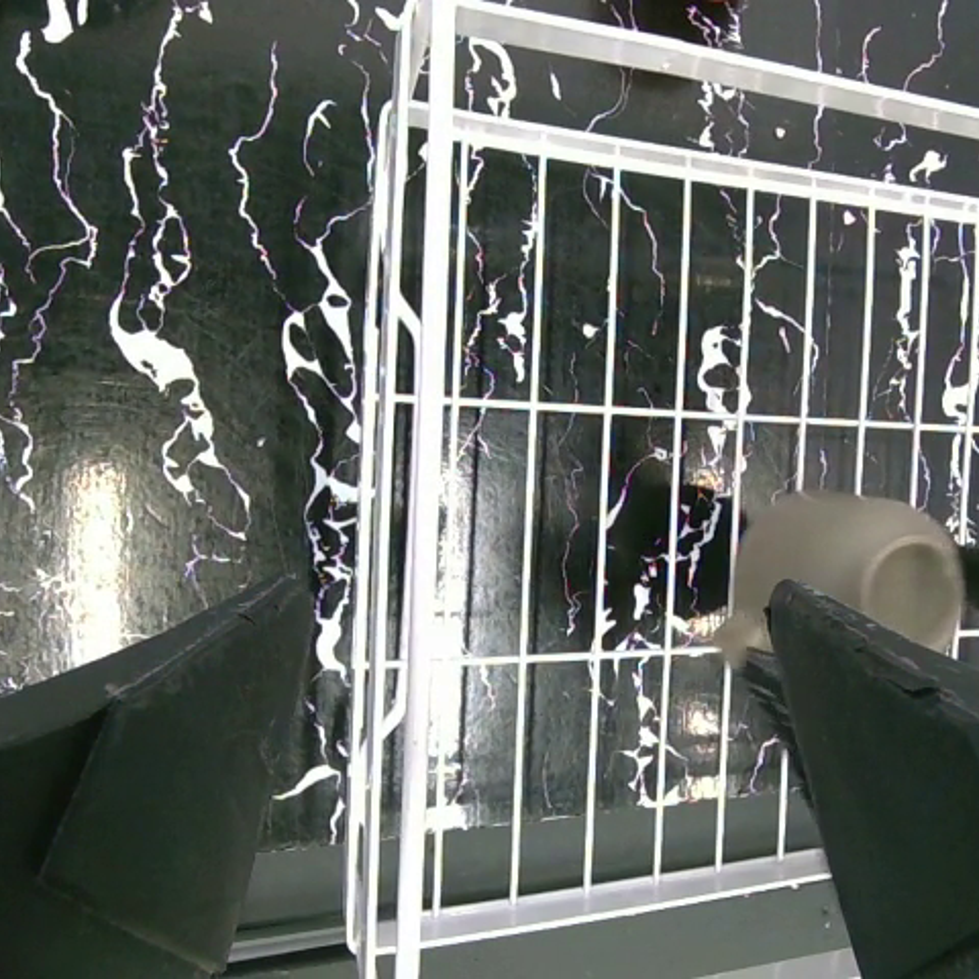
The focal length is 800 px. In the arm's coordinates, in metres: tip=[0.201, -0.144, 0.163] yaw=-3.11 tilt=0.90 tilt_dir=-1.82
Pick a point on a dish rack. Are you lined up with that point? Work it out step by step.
Dish rack: pixel (425, 419)
Spot straight below the gripper: (412, 542)
Gap right in the picture ≈ -0.020 m
Gap up in the picture ≈ 0.035 m
Picture right, in the arm's axes = (cos(yaw), sin(yaw)) = (cos(-3.11), sin(-3.11)) = (-1.000, -0.032)
Picture up, in the arm's axes = (-sin(yaw), cos(yaw)) = (0.032, -1.000)
Move = gap right × picture right + gap up × picture up = -0.020 × (-1.000, -0.032) + 0.035 × (0.032, -1.000) = (0.021, -0.034) m
Target = tip + move = (0.201, -0.144) + (0.021, -0.034) = (0.222, -0.178) m
Distance to move = √(0.021² + (-0.034)²) = 0.040 m
Lined up (within 0.02 m)? 0.040 ≥ 0.02, so no
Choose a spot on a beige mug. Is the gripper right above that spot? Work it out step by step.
Beige mug: pixel (869, 551)
Spot straight below the gripper: (412, 542)
Gap right in the picture ≈ 0.124 m
Gap up in the picture ≈ 0.002 m
Picture right, in the arm's axes = (cos(yaw), sin(yaw)) = (cos(-3.11), sin(-3.11)) = (-1.000, -0.032)
Picture up, in the arm's axes = (-sin(yaw), cos(yaw)) = (0.032, -1.000)
Move = gap right × picture right + gap up × picture up = 0.124 × (-1.000, -0.032) + 0.002 × (0.032, -1.000) = (-0.124, -0.006) m
Target = tip + move = (0.201, -0.144) + (-0.124, -0.006) = (0.077, -0.150) m
Distance to move = √((-0.124)² + (-0.006)²) = 0.124 m
Lined up (within 0.02 m)? 0.124 ≥ 0.02, so no
